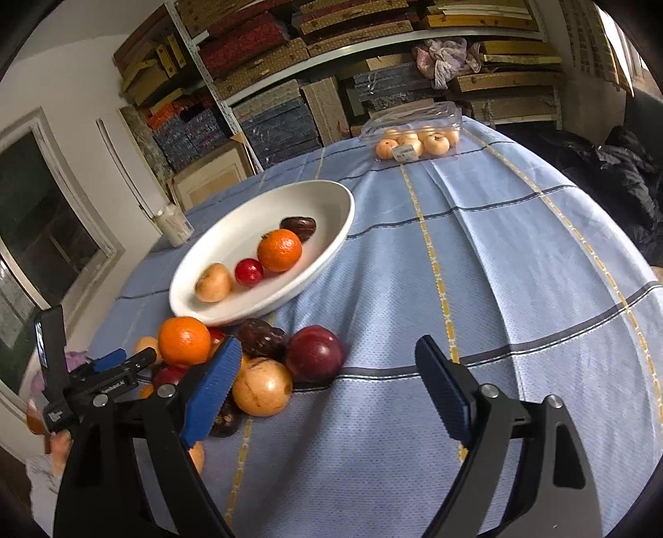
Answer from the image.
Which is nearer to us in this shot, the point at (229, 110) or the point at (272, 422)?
the point at (272, 422)

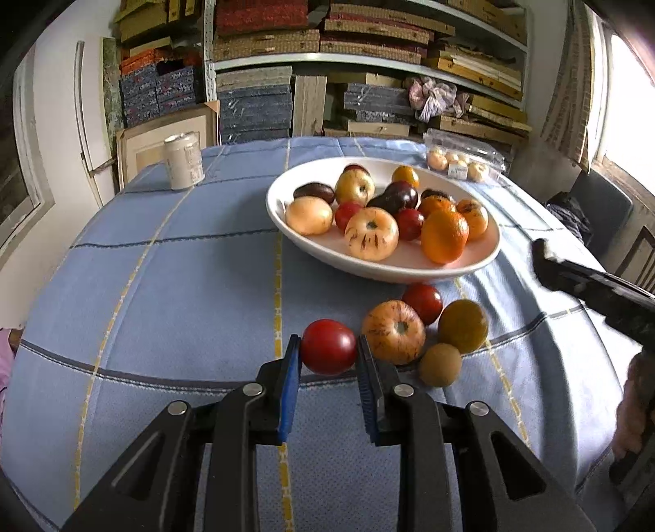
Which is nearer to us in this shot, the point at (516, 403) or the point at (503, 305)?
the point at (516, 403)

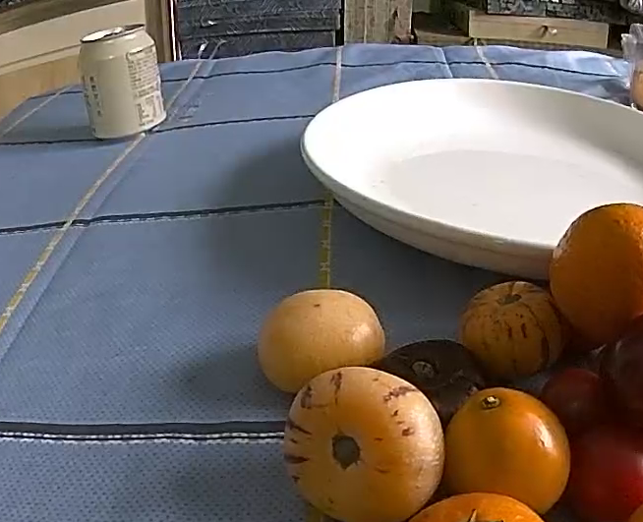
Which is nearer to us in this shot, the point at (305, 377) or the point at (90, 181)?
the point at (305, 377)

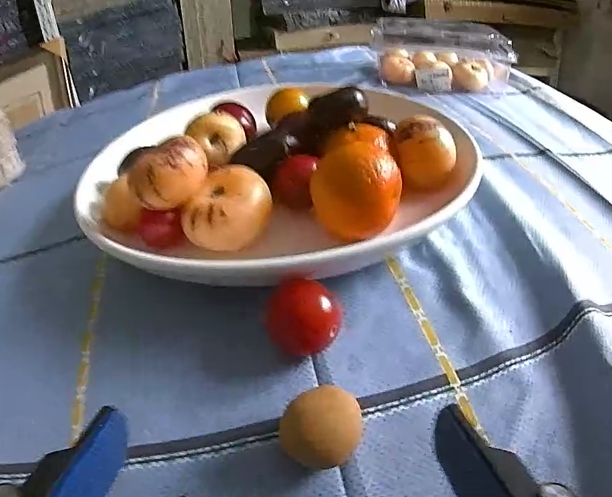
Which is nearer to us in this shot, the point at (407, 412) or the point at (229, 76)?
the point at (407, 412)

